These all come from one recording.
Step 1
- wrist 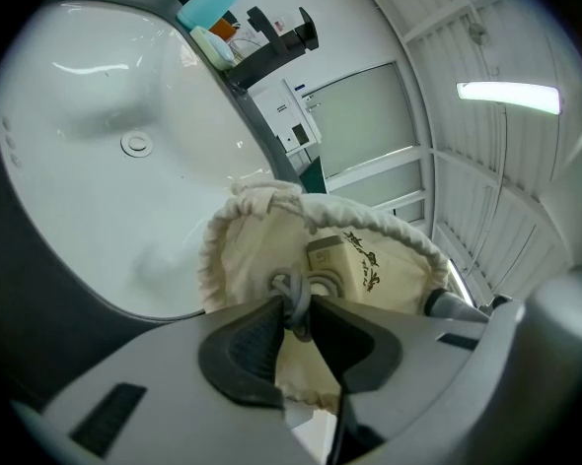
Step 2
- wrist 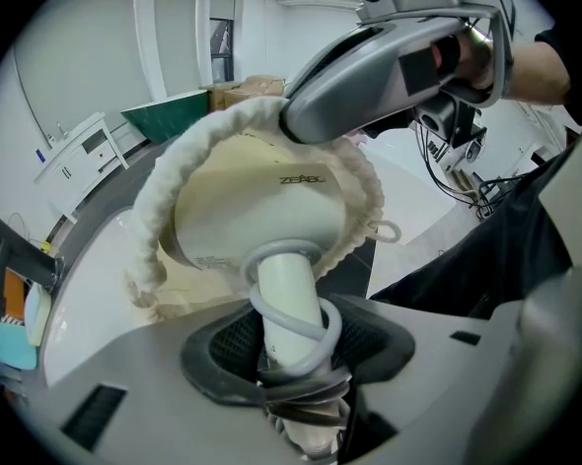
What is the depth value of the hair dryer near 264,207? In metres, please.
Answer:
0.08 m
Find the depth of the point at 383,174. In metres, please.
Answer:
0.81 m
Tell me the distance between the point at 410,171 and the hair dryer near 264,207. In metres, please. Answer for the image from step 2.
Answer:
1.07 m
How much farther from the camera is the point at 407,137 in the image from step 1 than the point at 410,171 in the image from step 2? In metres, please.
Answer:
1.23 m
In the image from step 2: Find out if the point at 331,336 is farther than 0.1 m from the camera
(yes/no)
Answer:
No
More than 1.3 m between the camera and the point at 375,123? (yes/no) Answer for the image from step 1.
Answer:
Yes
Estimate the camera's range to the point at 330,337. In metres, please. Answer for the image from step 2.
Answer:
0.07 m
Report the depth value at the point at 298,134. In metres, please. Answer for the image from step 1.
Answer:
1.82 m
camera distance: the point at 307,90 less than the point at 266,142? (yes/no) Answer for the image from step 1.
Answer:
No
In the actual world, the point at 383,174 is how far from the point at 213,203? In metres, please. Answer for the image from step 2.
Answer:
1.02 m
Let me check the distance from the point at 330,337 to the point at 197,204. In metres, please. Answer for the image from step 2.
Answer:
0.11 m
